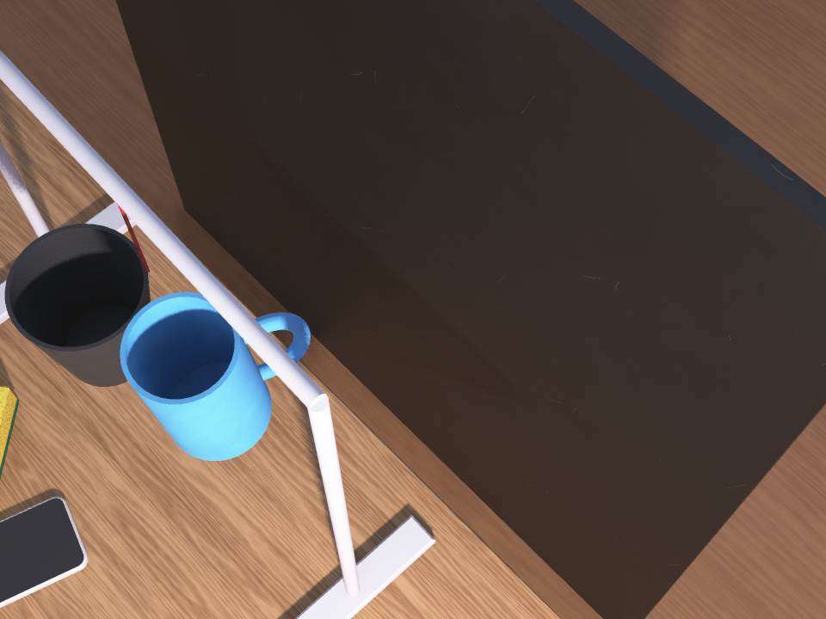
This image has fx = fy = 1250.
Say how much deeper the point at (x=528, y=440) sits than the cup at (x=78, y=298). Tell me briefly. 68.1 cm, approximately.
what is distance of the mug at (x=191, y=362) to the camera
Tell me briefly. 76.8 cm.
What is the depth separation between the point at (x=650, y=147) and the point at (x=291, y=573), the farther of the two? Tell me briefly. Around 16.4 cm, I think.
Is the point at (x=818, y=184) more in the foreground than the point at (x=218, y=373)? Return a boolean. False
